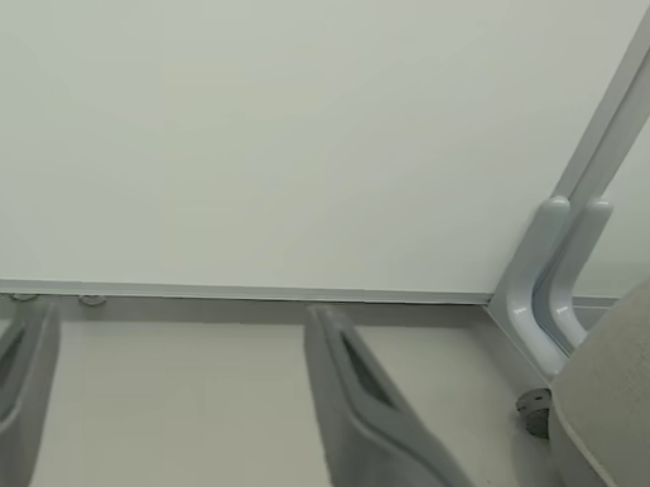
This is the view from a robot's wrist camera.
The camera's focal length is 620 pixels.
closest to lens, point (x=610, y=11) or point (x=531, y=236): point (x=610, y=11)
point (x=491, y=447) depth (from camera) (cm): 80
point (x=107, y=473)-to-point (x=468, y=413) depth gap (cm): 24
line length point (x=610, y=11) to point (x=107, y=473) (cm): 72
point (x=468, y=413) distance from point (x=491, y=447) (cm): 5
